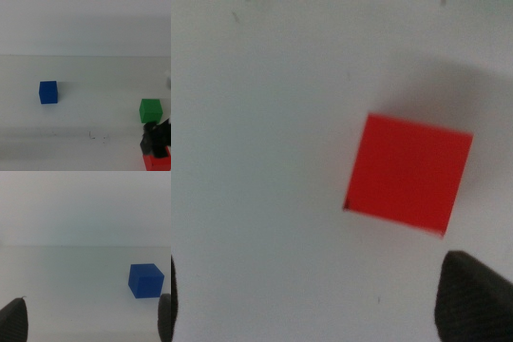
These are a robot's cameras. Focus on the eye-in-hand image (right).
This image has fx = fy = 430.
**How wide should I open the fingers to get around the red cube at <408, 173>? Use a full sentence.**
The red cube at <408, 173> measures 4.8 cm across.

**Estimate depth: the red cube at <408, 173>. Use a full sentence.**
From the lens, the red cube at <408, 173> is about 19.9 cm away.

